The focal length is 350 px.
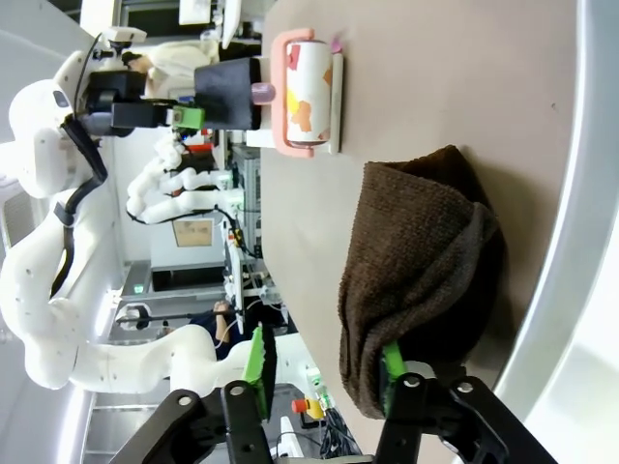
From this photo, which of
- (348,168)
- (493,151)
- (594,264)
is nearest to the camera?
(594,264)

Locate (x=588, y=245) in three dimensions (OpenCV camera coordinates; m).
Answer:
(0.110, 0.003, 0.108)

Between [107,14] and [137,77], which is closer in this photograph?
[137,77]

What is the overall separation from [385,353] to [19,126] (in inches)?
21.67

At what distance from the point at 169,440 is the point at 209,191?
7.263 feet

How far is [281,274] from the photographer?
0.69 metres

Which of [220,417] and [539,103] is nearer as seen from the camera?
[220,417]

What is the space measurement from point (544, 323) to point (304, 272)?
1.417 ft

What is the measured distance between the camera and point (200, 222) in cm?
296.0

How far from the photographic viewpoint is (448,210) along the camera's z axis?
0.398 ft

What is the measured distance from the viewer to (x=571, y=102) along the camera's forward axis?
4.65 inches

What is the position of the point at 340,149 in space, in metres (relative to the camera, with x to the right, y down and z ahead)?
(0.034, -0.096, 0.371)

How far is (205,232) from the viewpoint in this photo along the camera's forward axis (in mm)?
3045

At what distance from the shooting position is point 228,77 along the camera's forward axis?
371 mm

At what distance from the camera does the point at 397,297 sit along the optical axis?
0.12 m

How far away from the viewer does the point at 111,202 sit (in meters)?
4.94

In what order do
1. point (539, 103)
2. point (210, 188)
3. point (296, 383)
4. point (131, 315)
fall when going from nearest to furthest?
point (539, 103) → point (296, 383) → point (131, 315) → point (210, 188)

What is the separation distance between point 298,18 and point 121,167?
5375 millimetres

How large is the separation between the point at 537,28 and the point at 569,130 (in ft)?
0.18

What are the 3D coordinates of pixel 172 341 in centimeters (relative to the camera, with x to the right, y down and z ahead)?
(-32.0, 24.2, 76.0)

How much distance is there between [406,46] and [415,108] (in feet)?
0.17

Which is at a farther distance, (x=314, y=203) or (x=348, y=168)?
(x=314, y=203)

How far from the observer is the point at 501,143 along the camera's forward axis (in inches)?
6.50
